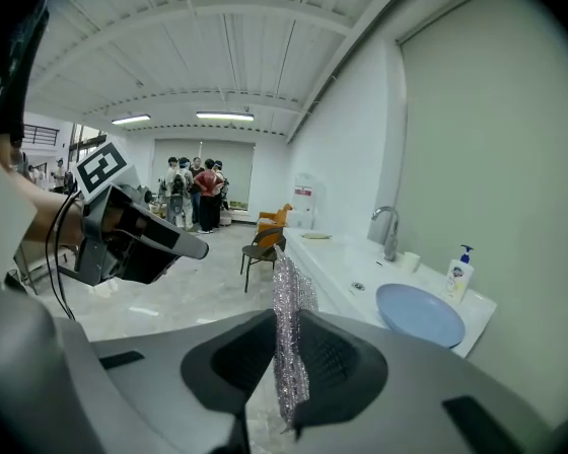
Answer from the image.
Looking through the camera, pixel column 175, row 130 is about 356.2 centimetres away.
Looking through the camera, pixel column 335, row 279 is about 41.7 centimetres away.
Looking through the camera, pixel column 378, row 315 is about 27.4 centimetres away.
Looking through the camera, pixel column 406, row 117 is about 75.9 centimetres away.
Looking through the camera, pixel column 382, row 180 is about 84.9 centimetres away.
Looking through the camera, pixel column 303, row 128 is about 289.0 centimetres away.
